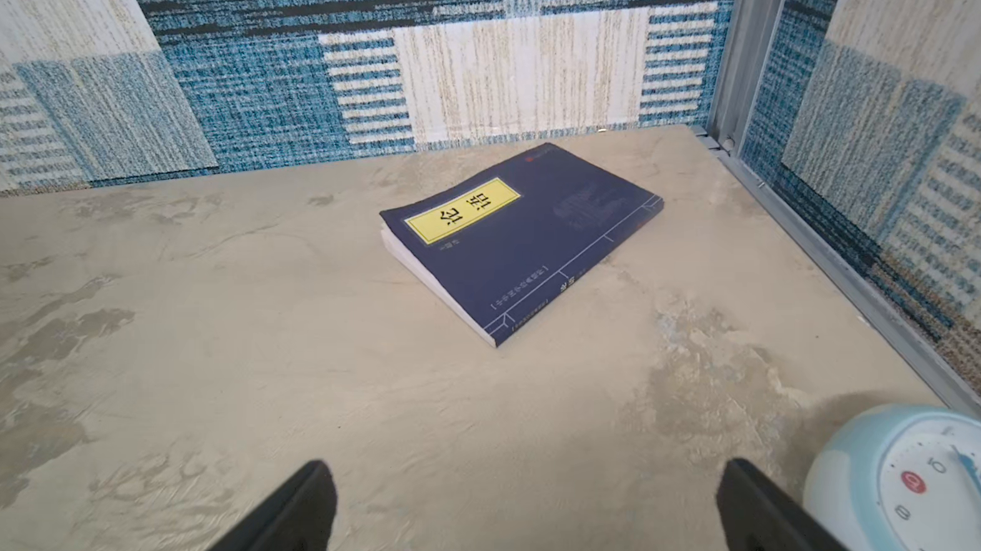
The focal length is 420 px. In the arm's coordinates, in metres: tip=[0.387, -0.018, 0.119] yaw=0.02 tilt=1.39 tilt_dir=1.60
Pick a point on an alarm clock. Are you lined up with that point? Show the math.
Alarm clock: at (973, 528)
Where the gripper would land, going straight down: below the picture
Offset right in the picture ≈ 0.160 m
Offset up in the picture ≈ 0.023 m
Picture right, in the arm's axes = (cos(yaw), sin(yaw)) = (cos(0.02), sin(0.02)) = (1.000, 0.020)
Picture up, in the arm's axes = (-sin(yaw), cos(yaw)) = (-0.020, 1.000)
Move = offset right × picture right + offset up × picture up = 0.160 × (1.000, 0.020) + 0.023 × (-0.020, 1.000) = (0.160, 0.026) m
Target = tip + move = (0.387, -0.018) + (0.160, 0.026) = (0.547, 0.008) m
Length of the move = √(0.160² + 0.026²) = 0.162 m
Lined up (within 0.02 m)? 0.162 ≥ 0.02, so no
